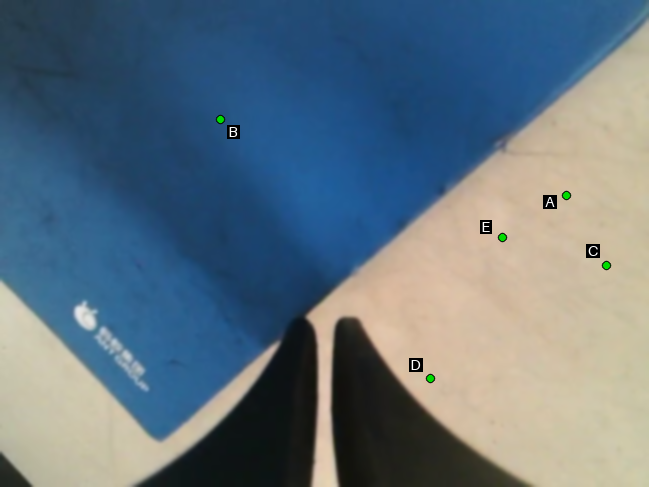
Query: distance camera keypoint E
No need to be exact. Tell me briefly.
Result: 11cm or so.
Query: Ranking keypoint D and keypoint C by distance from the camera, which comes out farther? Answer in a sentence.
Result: Keypoint D, it's more distant.
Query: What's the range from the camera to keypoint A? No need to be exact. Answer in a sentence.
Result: I'd say 10cm.
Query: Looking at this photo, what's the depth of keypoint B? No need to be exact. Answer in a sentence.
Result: It's roughly 11cm from the lens.
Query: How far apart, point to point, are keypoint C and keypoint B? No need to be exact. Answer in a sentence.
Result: I'd say 8cm.
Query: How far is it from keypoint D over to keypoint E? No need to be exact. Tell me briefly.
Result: Roughly 4cm.
